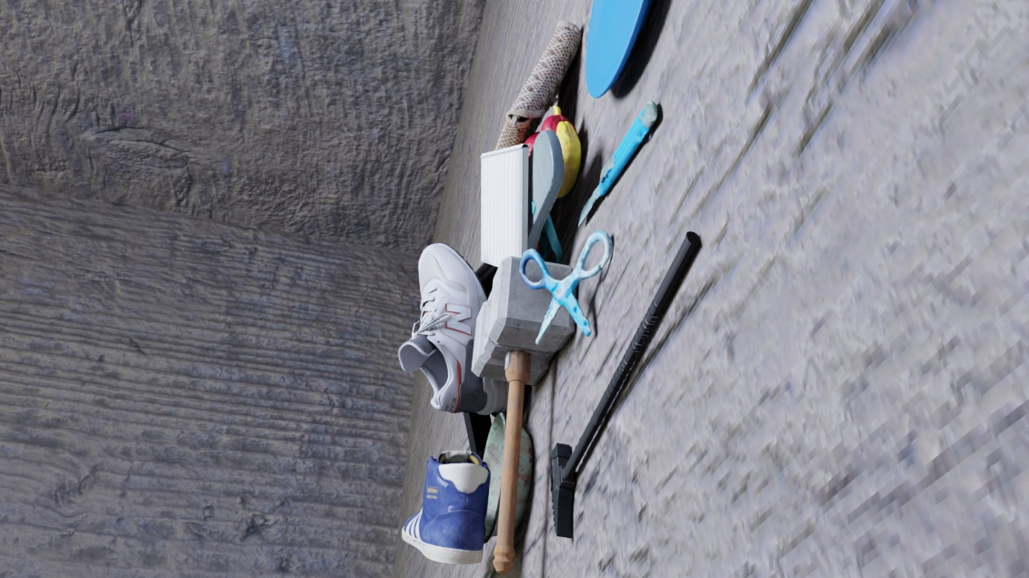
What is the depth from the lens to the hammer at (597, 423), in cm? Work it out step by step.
Opposite edges: (690, 231), (557, 535)
Actual size across the view: about 26.8 cm
Apparent size = sqrt((690 - 557)^2 + (535 - 231)^2) = 332 px
Focal length: about 840 px
Distance from the camera = focal length * actual size / apparent size = 840 * 26.8 / 332 = 67.8 cm
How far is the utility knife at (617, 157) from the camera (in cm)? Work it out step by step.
Opposite edges: (659, 104), (578, 223)
Actual size across the view: about 13.7 cm
Apparent size = sqrt((659 - 578)^2 + (223 - 104)^2) = 144 px
Distance from the camera = focal length * actual size / apparent size = 840 * 13.7 / 144 = 79.9 cm
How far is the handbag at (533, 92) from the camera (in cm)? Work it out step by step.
Opposite edges: (574, 24), (501, 149)
Actual size across the view: about 19.0 cm
Apparent size = sqrt((574 - 501)^2 + (149 - 24)^2) = 145 px
Distance from the camera = focal length * actual size / apparent size = 840 * 19.0 / 145 = 110.1 cm
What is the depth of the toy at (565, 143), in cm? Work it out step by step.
Opposite edges: (556, 104), (558, 198)
Actual size across the view: about 11.2 cm
Apparent size = sqrt((558 - 556)^2 + (198 - 104)^2) = 94 px
Distance from the camera = focal length * actual size / apparent size = 840 * 11.2 / 94 = 100.1 cm
